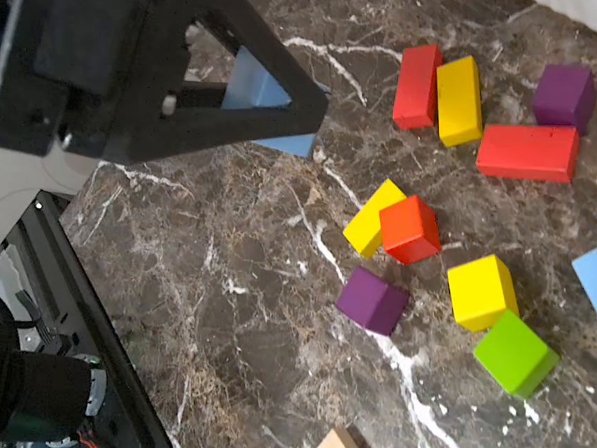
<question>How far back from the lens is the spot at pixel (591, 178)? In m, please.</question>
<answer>That's 0.250 m.</answer>
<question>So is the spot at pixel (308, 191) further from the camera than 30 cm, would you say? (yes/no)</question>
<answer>yes</answer>
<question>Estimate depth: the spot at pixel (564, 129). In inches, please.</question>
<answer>Its depth is about 10.1 in.</answer>
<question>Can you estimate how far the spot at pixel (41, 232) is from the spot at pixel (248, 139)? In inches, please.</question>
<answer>Around 21.3 in, point to point.</answer>
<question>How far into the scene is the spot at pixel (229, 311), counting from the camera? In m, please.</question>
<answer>The depth is 0.411 m.</answer>
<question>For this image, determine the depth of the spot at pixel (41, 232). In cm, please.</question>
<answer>Its depth is about 65.6 cm.</answer>
